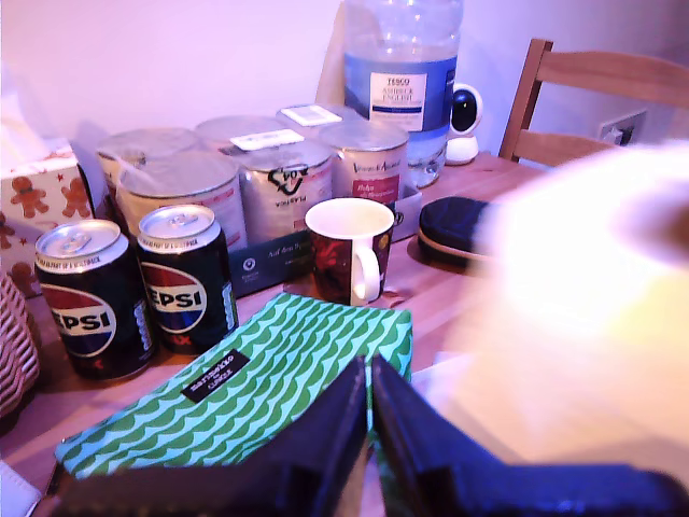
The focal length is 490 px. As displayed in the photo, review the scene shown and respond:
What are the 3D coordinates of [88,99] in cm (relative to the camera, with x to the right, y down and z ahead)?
(-28.1, -17.6, 52.3)

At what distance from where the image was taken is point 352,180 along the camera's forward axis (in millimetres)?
513

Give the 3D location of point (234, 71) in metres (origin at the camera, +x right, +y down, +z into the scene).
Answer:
(-0.146, -0.239, 0.607)

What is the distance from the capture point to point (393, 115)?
2.082ft

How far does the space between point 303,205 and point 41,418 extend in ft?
0.895

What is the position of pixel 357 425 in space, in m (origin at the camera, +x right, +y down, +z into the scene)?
(0.001, 0.035, 0.105)

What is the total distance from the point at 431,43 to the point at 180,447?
54.4cm

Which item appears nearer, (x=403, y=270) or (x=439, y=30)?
(x=403, y=270)

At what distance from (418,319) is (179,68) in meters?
0.398

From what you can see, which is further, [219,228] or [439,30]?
[439,30]

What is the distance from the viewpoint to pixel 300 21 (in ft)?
2.080

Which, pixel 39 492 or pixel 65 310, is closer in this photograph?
pixel 39 492

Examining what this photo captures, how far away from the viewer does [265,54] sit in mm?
623

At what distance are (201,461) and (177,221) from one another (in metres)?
0.174

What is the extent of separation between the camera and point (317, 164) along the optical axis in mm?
465

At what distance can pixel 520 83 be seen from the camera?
862 millimetres

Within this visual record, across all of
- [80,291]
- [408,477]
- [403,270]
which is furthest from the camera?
[403,270]

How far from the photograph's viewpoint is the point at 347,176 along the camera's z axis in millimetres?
510

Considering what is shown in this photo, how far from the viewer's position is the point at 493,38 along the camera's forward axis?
86.5 cm

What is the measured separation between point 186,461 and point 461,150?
0.629m

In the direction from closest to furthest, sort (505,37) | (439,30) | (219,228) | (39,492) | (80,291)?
(39,492) < (80,291) < (219,228) < (439,30) < (505,37)

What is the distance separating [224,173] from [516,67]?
71.8 cm

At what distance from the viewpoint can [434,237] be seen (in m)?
0.517
